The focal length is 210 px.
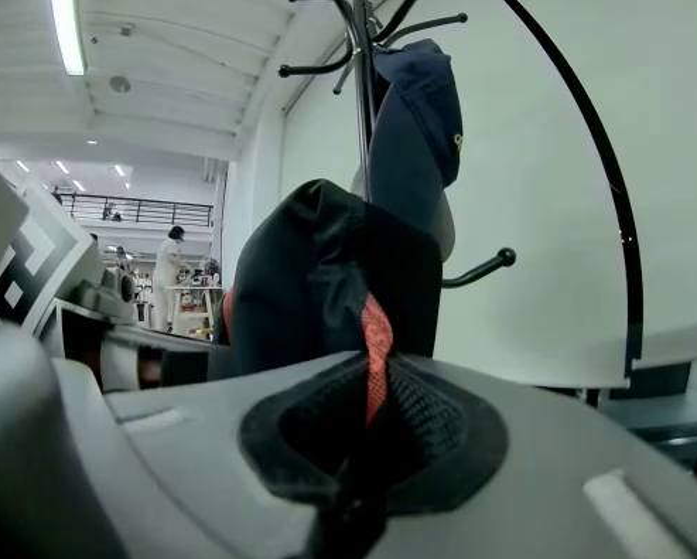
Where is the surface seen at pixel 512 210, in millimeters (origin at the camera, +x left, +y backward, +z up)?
(-371, -382, 149)

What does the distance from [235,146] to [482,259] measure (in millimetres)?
3128

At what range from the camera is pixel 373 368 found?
0.345 feet

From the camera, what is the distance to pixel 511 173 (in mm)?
368

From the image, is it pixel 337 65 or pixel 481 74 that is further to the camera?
pixel 481 74

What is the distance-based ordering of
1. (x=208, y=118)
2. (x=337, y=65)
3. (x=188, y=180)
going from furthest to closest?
(x=188, y=180)
(x=208, y=118)
(x=337, y=65)

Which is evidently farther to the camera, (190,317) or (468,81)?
(190,317)

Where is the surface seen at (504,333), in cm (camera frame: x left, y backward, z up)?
(-35.9, -42.6, -14.0)

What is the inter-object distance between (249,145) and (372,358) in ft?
8.166

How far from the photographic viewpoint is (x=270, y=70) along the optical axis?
4.031 ft

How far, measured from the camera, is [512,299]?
0.406m

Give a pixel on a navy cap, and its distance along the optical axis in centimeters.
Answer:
(422, 112), 12.6 centimeters

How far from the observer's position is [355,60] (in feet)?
0.650

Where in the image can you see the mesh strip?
(372, 347)

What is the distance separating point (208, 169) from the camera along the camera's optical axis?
529.0 cm

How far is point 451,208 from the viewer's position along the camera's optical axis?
19.96 inches

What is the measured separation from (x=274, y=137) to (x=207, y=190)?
18.957ft

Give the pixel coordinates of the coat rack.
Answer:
(364, 112)

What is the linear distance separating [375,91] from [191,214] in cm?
748.0

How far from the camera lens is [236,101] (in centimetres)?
172.8
